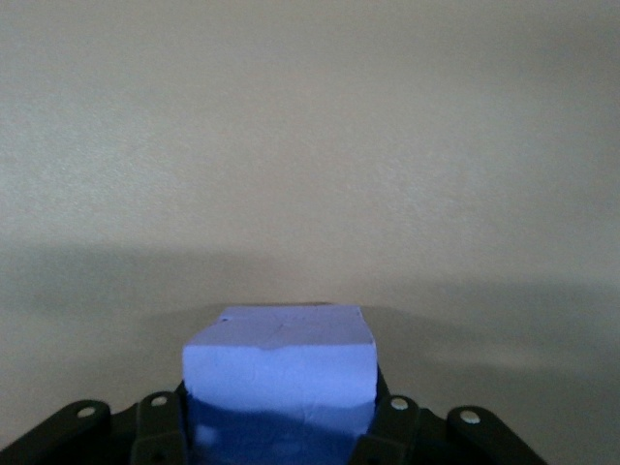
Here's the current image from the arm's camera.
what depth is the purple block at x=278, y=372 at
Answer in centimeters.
11.1
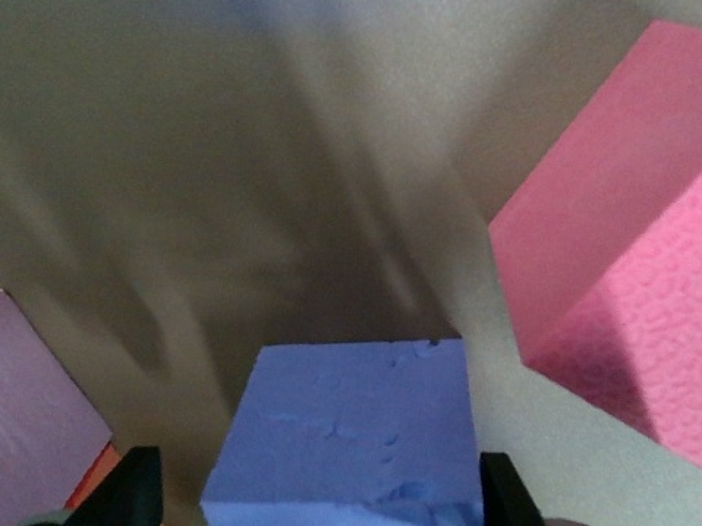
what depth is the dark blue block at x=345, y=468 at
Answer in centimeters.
12.7
